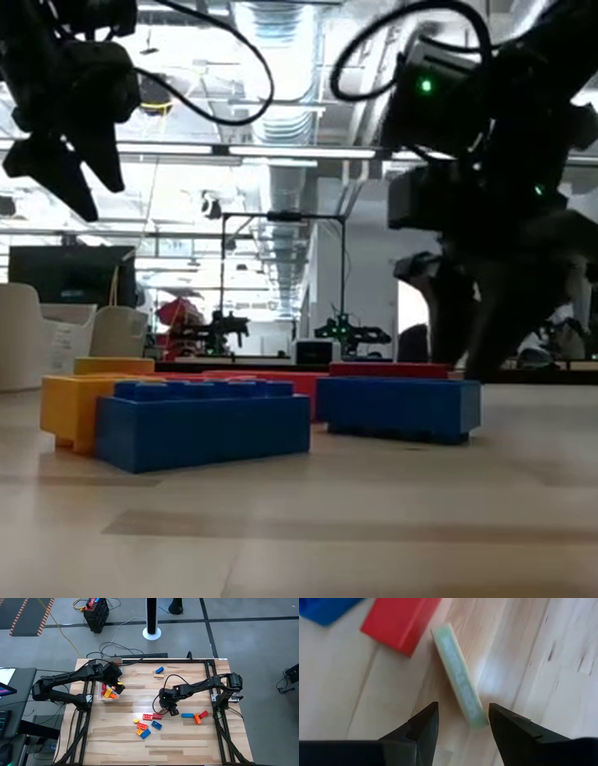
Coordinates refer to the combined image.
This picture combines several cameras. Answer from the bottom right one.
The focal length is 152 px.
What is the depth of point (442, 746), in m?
0.12
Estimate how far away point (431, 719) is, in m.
0.08
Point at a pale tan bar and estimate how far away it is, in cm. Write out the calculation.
Location: (459, 674)
Edges: (440, 626), (479, 728)
Span in pixels = sqrt((479 - 440)^2 + (728 - 626)^2) = 109 px
Physical span ≈ 7.3 cm
Distance from the camera = focal length * physical span / span in pixels = 152 * 7.3 / 109 = 10.2 cm
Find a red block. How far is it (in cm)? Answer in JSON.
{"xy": [402, 619], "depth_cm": 9.6}
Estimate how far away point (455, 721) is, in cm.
12.5
